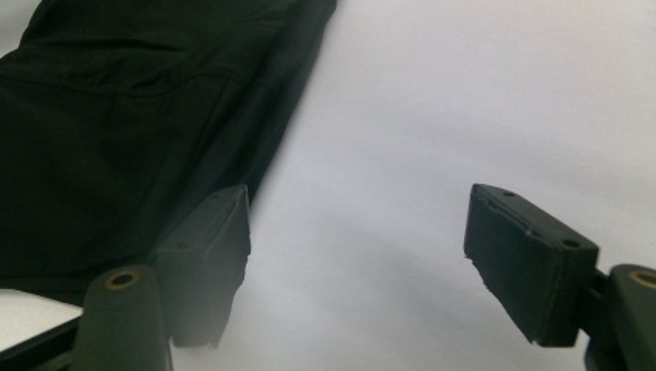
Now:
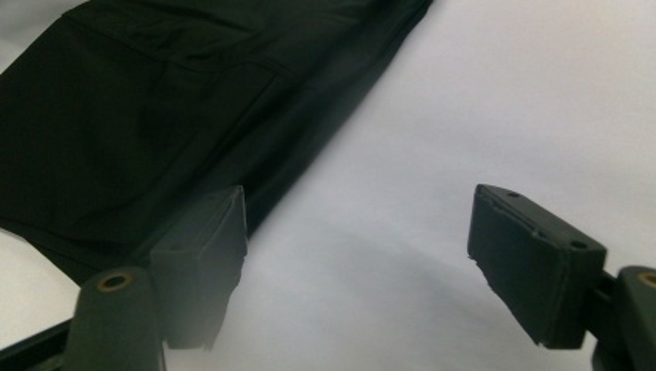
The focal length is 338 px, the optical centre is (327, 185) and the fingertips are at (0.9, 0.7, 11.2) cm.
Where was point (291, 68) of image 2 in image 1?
[239, 72]
